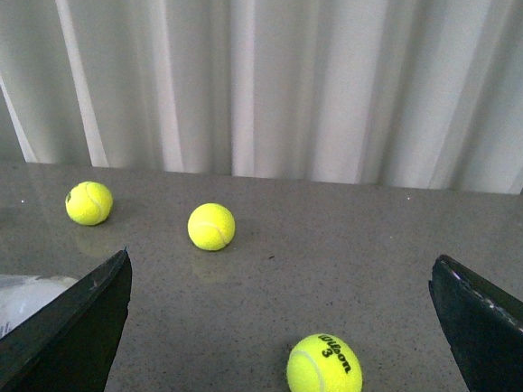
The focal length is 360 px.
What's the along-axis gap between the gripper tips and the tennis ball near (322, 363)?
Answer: Around 11.6 cm.
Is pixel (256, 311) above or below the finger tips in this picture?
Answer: Below.
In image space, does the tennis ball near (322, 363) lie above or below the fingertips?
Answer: Below.
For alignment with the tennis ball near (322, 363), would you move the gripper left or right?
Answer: Right.
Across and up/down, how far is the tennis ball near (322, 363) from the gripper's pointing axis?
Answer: Right: 5.9 cm, down: 22.5 cm.
